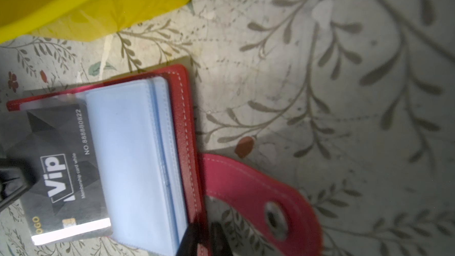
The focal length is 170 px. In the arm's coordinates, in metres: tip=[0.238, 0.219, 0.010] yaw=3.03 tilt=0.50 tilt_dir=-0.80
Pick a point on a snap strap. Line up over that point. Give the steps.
Snap strap: at (254, 196)
Spot straight below the gripper: (207, 233)
Gap right in the image ≈ 0.025 m
Gap up in the image ≈ 0.027 m
Image right, in the arm's axes = (cos(yaw), sin(yaw)) = (cos(3.03), sin(3.03)) = (-0.994, 0.111)
Image up, in the arm's axes = (-sin(yaw), cos(yaw)) = (-0.111, -0.994)
Move = gap right × image right + gap up × image up = 0.025 × (-0.994, 0.111) + 0.027 × (-0.111, -0.994) = (-0.028, -0.024) m
Target = tip + move = (0.238, 0.219) + (-0.028, -0.024) = (0.210, 0.195) m
Distance to move = √((-0.028)² + (-0.024)²) = 0.037 m
Lined up already (within 0.02 m)? 0.037 ≥ 0.02, so no
